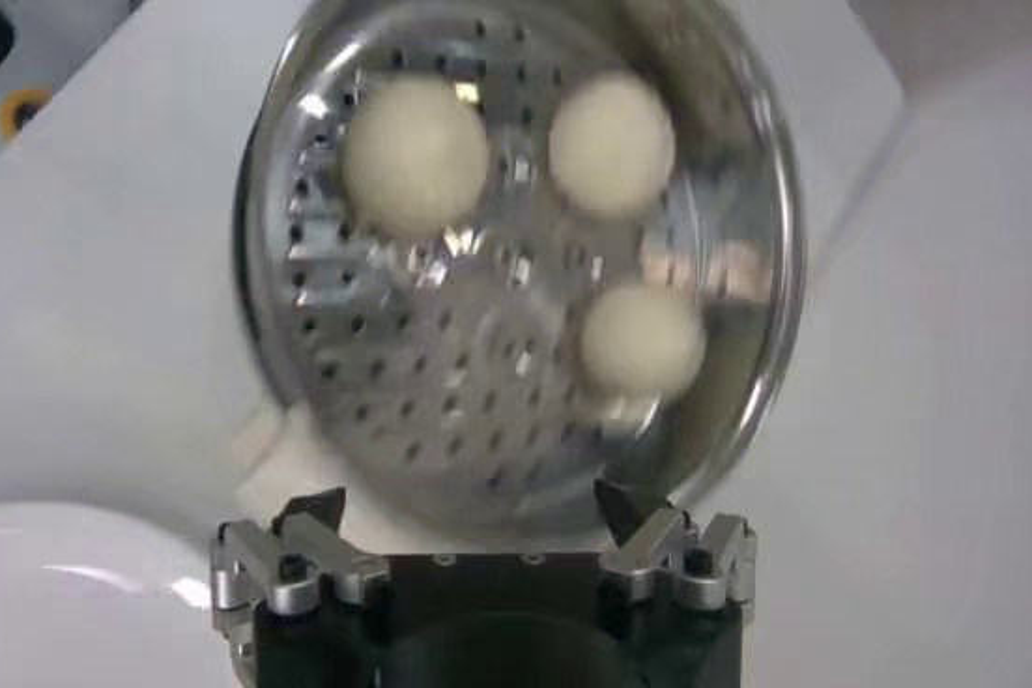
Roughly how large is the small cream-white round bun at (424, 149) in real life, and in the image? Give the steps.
Physical size ≈ 7.4 cm
Opposite edges: (355, 209), (471, 109)
Size in pixels = √((471 − 355)² + (209 − 109)²) = 153 px
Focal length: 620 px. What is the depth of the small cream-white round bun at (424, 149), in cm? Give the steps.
Distance = focal length × physical size / size in pixels = 620 × 7.4 / 153 = 30.0 cm
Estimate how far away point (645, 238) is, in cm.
38.5
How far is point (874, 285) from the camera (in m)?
0.612
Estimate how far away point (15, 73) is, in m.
0.809
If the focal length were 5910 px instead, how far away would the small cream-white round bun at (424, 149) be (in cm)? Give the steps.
Distance = focal length × physical size / size in pixels = 5910 × 7.4 / 153 = 285.8 cm
